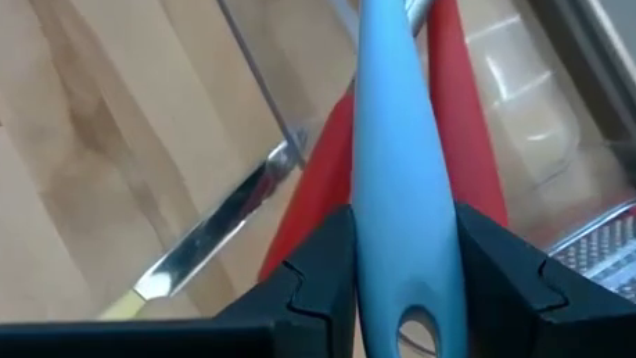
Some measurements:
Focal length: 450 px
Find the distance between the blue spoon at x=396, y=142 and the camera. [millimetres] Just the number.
101
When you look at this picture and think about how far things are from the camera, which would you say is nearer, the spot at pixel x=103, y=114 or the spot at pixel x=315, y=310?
spot at pixel x=315, y=310
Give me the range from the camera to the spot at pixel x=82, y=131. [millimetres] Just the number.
224
